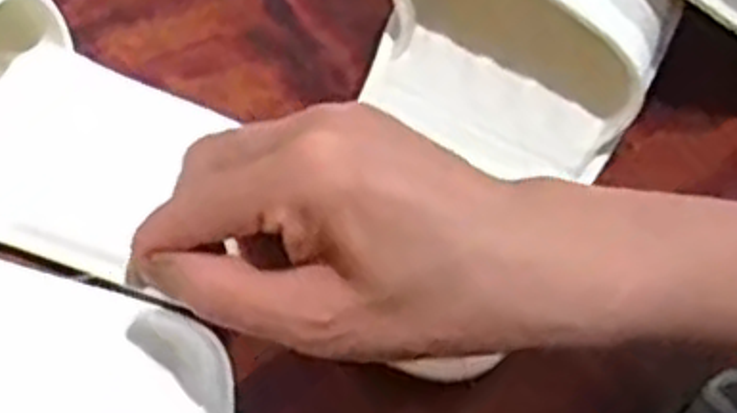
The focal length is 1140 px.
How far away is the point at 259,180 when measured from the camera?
309mm

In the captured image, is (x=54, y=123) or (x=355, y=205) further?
(x=54, y=123)

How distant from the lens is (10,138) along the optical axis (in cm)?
41.5

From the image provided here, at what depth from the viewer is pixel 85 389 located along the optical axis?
369 mm

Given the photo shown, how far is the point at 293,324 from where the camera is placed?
1.043 feet

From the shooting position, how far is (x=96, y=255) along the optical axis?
0.40 meters

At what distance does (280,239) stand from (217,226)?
0.02 m

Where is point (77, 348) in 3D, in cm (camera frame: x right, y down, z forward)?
(-9.8, 4.9, 37.6)

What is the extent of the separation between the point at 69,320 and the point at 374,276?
128 mm

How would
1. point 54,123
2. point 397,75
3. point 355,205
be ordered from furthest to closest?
point 397,75
point 54,123
point 355,205

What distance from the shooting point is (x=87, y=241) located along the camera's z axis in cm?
39.8

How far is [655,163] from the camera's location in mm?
495

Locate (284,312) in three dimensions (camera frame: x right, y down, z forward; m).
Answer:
(-0.024, 0.030, 0.318)

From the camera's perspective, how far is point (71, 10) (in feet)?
1.55

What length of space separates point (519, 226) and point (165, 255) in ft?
0.33

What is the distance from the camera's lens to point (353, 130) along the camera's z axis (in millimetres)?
317

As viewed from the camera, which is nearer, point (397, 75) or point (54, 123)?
point (54, 123)

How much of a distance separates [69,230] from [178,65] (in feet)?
0.33

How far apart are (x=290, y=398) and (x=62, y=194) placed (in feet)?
0.37

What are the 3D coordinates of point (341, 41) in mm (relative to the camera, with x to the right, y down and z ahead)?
(-12, -70, 487)

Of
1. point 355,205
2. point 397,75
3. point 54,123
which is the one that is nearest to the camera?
point 355,205

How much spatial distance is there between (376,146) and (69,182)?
0.14 meters
